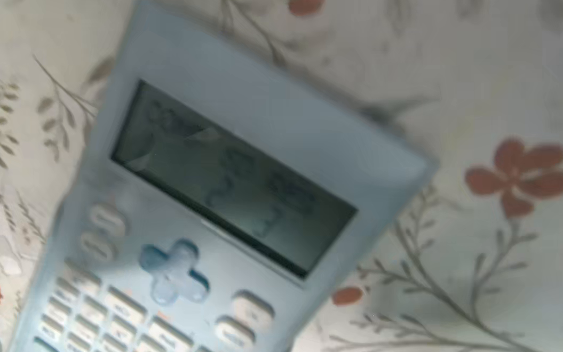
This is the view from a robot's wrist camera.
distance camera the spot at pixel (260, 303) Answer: It's about 0.101 m away.
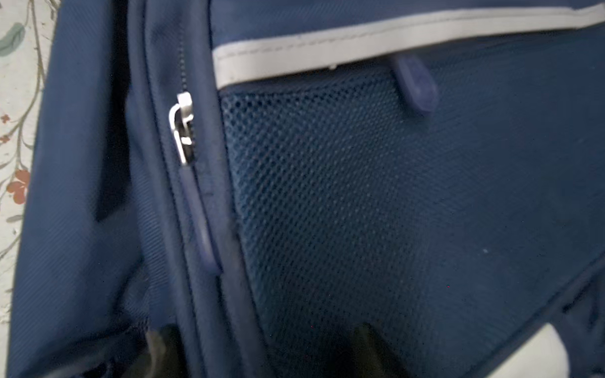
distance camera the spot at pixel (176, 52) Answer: It's about 0.080 m away.
